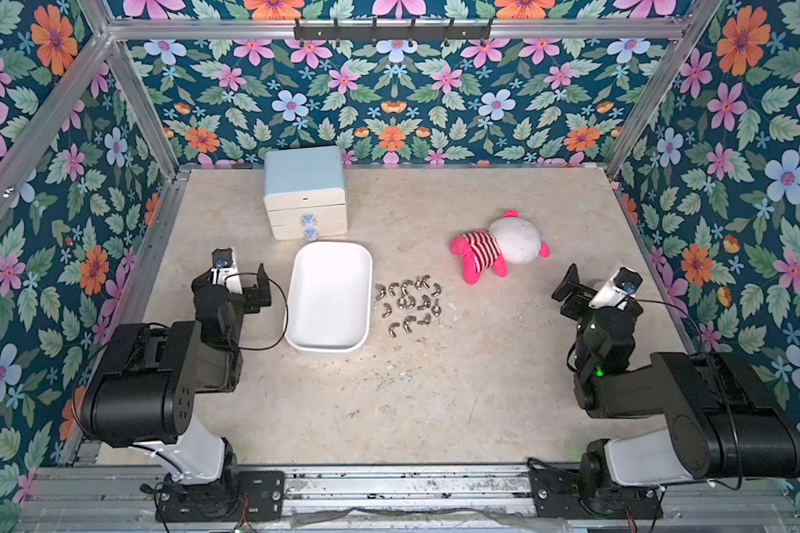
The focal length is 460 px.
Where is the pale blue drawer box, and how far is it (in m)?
(304, 193), 0.991 m
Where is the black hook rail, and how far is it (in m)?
(336, 32), 0.955 m
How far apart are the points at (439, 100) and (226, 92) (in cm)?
50.8
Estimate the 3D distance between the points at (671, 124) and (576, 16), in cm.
33.9
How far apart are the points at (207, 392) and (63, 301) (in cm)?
38.4
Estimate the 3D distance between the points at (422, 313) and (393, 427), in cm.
23.0
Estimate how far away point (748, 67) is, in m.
0.826
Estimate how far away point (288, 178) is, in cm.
99.1
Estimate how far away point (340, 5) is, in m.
0.932
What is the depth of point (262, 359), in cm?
91.7
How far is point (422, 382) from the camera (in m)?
0.876
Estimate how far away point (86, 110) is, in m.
0.922
